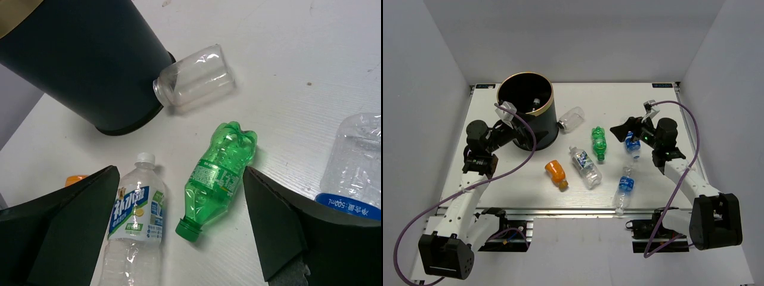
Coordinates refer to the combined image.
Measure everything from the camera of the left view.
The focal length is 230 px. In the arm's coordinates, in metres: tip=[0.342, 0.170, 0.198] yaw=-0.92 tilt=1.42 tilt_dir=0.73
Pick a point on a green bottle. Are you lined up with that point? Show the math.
Green bottle: pixel (223, 176)
Spot straight below the gripper: (248, 225)
Offset right in the image ≈ -0.012 m
Offset up in the image ≈ 0.048 m
Image right, in the arm's axes = (cos(yaw), sin(yaw)) = (cos(-0.92), sin(-0.92)) = (0.606, -0.796)
Image up, in the arm's axes = (-sin(yaw), cos(yaw)) = (0.796, 0.606)
Move = offset right × image right + offset up × image up = -0.012 × (0.606, -0.796) + 0.048 × (0.796, 0.606) = (0.031, 0.039) m
Goal = tip + move = (0.342, 0.170) + (0.031, 0.039) = (0.373, 0.209) m
Length of the move = √(0.031² + 0.039²) = 0.050 m
Lined up (within 0.02 m)? 0.050 ≥ 0.02, so no
